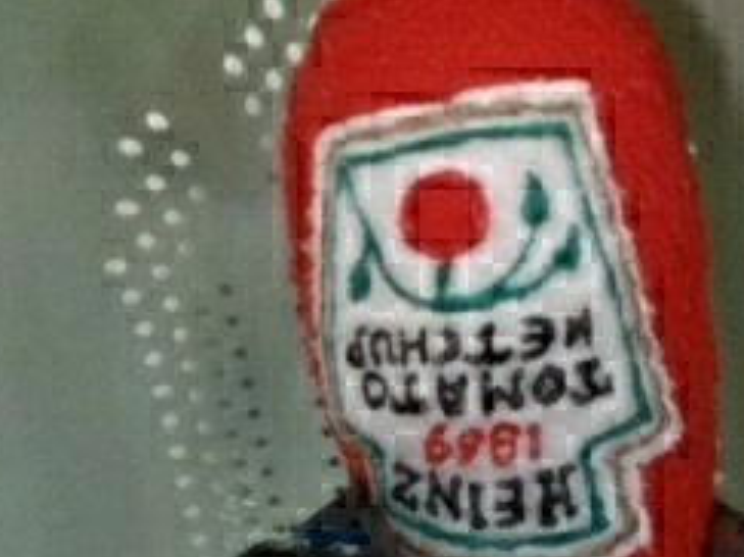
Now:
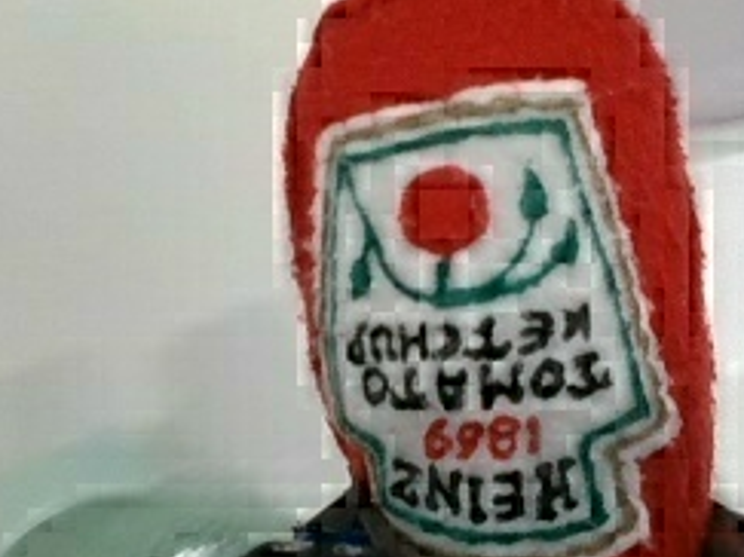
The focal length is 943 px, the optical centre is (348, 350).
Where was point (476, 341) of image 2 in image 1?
moved
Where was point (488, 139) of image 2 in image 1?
moved
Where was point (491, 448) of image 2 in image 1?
moved
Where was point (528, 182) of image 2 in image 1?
moved
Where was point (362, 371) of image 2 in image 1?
moved
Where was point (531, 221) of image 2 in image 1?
moved
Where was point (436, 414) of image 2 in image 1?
moved
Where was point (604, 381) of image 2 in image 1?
moved
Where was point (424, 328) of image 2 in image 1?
moved
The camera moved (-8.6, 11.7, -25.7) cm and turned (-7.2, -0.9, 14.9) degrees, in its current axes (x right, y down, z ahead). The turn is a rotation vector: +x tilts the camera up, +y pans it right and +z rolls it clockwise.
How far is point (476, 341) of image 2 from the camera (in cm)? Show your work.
In image 1: it moved, so can't triangulate
Depth by eye ≈ 13.3 cm
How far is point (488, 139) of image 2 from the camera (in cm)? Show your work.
In image 1: it moved, so can't triangulate
Depth by eye ≈ 12.9 cm
